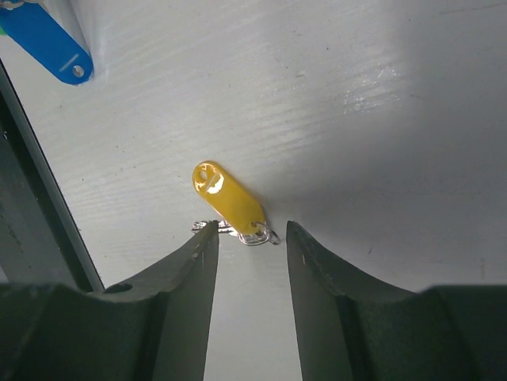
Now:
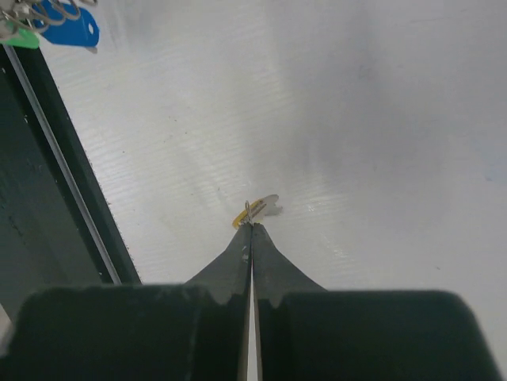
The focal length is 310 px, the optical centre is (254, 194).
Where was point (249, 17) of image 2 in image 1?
[190, 21]
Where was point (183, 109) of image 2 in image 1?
[130, 139]
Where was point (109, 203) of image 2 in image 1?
[80, 230]
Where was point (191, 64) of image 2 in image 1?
[132, 85]
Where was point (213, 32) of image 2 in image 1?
[151, 43]
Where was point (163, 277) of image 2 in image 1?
hidden
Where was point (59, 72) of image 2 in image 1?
[22, 89]
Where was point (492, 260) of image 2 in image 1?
out of view
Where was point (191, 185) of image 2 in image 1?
[147, 226]
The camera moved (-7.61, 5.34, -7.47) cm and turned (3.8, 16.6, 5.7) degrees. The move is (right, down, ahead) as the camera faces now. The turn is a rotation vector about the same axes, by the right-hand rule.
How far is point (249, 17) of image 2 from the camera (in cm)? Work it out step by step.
In image 1: (190, 21)
Lens distortion: small
Corrected for the turn = (190, 21) rotated by (-3.8, -16.6, -5.7) degrees = (74, 41)
Disparity in x = 74 - 249 = -175 px
Pixels from centre = 74 - 254 = -180 px
Depth = (focal length * move right - pixels from centre * move ahead) / disparity = (310 * (-7.61) - (-180) * (-7.47)) / (-175) = (-2359.1 - 1344.6) / (-175) = -3703.7 / (-175) = 21.2 cm
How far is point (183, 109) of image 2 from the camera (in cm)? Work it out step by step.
In image 1: (130, 139)
Lens distortion: small
Corrected for the turn = (130, 139) rotated by (-3.8, -16.6, -5.7) degrees = (5, 172)
Disparity in x = 5 - 183 = -178 px
Pixels from centre = 5 - 254 = -249 px
Depth = (focal length * move right - pixels from centre * move ahead) / disparity = (310 * (-7.61) - (-249) * (-7.47)) / (-178) = (-2359.1 - 1860.03) / (-178) = -4219.13 / (-178) = 23.7 cm
